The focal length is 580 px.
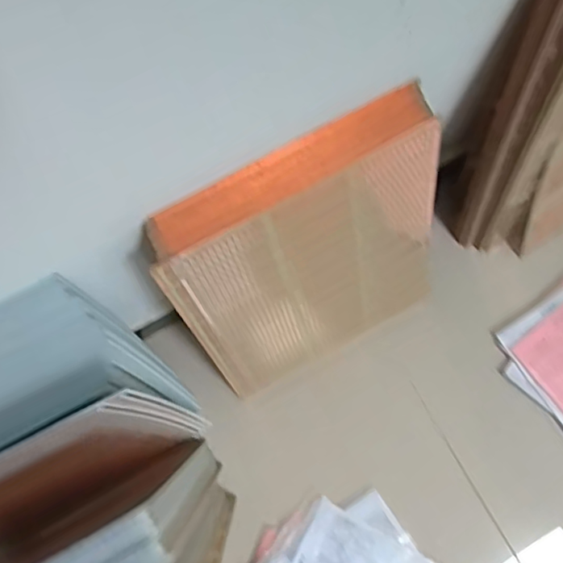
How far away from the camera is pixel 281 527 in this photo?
917mm

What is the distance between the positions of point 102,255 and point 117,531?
0.306m

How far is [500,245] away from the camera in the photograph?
101.5 cm

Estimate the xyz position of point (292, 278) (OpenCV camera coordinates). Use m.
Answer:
(0.013, -0.003, 0.711)

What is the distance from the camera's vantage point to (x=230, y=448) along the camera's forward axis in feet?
3.136

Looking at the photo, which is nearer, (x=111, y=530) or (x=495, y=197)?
(x=111, y=530)

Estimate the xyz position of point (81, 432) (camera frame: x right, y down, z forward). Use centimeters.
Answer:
(-20.1, 15.3, 58.1)

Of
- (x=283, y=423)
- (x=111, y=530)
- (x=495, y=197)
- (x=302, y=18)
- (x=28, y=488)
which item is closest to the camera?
(x=111, y=530)

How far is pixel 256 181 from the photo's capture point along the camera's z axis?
23.94 inches

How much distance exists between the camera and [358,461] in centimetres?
93.4

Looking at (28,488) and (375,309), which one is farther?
(375,309)

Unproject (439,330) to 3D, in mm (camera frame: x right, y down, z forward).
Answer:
(267, 82, 969)

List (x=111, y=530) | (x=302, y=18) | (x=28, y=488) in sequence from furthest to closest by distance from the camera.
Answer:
1. (x=28, y=488)
2. (x=302, y=18)
3. (x=111, y=530)

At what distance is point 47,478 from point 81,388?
0.185 meters

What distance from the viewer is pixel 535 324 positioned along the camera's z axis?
0.969 m

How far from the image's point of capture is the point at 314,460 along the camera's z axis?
3.100ft

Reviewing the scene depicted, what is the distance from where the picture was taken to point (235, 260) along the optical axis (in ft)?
2.103

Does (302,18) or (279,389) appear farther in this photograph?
(279,389)

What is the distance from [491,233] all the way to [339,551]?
0.566 metres

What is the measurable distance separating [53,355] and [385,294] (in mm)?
589

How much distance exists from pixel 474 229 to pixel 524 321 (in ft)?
0.582

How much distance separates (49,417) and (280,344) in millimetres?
360

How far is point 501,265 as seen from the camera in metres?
1.005
